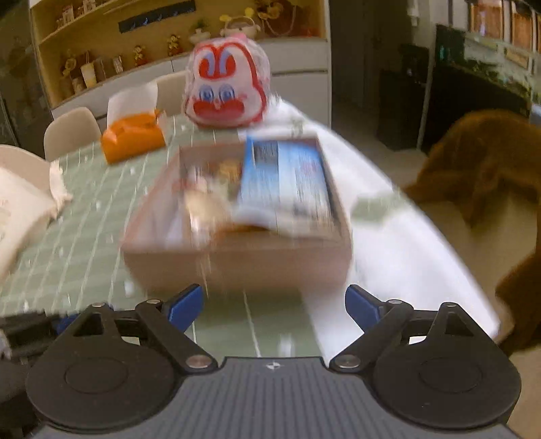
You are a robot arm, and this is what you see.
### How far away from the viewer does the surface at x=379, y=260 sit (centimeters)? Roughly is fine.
~24 cm

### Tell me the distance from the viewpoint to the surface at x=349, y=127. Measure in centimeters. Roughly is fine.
~244 cm

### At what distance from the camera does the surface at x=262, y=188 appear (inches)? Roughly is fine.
~9 in

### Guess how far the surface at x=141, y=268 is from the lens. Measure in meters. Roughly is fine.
~0.21 m

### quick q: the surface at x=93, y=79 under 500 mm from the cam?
no

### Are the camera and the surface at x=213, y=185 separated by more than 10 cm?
yes

